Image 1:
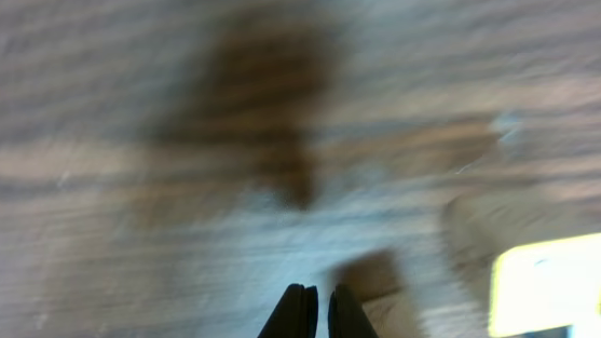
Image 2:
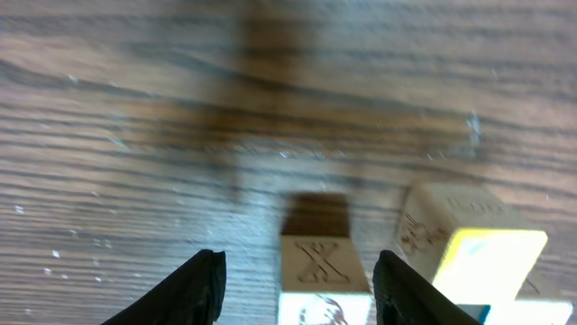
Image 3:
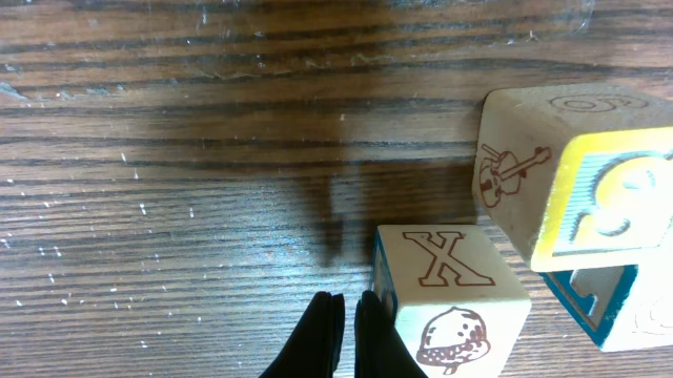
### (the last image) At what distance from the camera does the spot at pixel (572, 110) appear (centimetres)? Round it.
It's roughly 7 cm from the lens.

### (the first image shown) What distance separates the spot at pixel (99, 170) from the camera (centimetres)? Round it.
It's about 11 cm away.

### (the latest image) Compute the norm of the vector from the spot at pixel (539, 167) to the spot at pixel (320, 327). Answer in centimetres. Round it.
Around 5 cm, point to point.

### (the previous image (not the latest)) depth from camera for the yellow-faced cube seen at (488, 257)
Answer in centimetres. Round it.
Maybe 9 cm.

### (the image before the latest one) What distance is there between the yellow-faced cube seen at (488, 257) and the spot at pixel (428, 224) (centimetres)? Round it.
Just about 2 cm.

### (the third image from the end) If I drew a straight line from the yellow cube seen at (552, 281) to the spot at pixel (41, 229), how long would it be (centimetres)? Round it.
Roughly 16 cm.

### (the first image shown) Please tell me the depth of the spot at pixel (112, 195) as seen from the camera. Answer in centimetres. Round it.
Estimated at 11 cm.

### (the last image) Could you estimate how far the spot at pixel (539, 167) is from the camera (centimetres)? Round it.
It's roughly 6 cm from the lens.

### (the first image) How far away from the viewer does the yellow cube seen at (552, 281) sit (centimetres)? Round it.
About 9 cm.

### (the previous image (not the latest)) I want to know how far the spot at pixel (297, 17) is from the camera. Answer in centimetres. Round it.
Looks like 9 cm.

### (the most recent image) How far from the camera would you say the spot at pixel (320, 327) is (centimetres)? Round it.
Maybe 7 cm.

